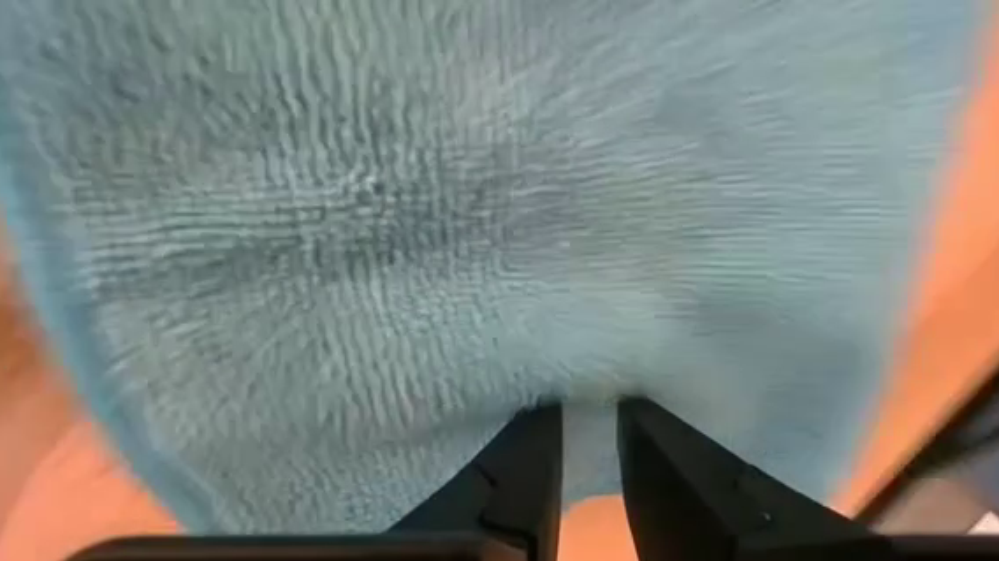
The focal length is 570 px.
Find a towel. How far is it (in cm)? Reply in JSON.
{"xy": [398, 218], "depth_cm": 8.7}
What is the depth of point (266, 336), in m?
0.09
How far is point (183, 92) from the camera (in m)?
0.07
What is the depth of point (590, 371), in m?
0.12
